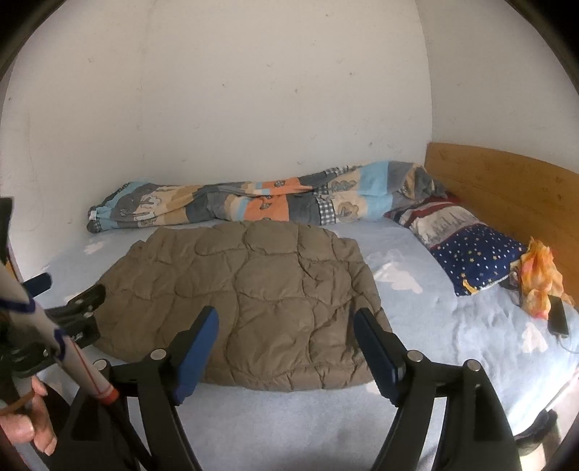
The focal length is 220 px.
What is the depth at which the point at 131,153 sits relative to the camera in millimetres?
1149

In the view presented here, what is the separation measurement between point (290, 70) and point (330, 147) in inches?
21.29

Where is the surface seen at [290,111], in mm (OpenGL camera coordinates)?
(26, 799, -1100)

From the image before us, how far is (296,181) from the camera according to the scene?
3.214 feet

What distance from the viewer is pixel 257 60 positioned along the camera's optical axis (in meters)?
0.950

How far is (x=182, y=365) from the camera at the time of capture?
6.7 cm

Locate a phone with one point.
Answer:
(559, 315)

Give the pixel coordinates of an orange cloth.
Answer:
(539, 279)

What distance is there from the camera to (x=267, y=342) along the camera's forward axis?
23.7 cm

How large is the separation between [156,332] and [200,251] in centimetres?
16.3

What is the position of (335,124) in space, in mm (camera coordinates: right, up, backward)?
(286, 731, -1121)

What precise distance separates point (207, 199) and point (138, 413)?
2.667 feet

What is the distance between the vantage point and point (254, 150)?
1.210 meters

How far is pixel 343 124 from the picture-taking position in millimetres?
1119

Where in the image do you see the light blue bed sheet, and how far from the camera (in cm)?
(297, 420), 21.7 cm

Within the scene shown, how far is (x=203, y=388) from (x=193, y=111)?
1.423 metres

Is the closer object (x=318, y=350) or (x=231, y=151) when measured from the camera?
(x=318, y=350)

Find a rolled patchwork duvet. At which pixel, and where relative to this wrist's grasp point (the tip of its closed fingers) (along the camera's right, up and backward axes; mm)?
[253,203], offset (-129, 221, -730)

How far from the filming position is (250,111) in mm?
1104

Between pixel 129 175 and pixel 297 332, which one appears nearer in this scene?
pixel 297 332

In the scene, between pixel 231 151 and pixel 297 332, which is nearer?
pixel 297 332

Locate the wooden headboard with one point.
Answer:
(507, 188)

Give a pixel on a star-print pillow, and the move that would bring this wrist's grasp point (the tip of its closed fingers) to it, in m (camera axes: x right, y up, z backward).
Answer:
(470, 254), offset (0.529, 0.026, -0.348)
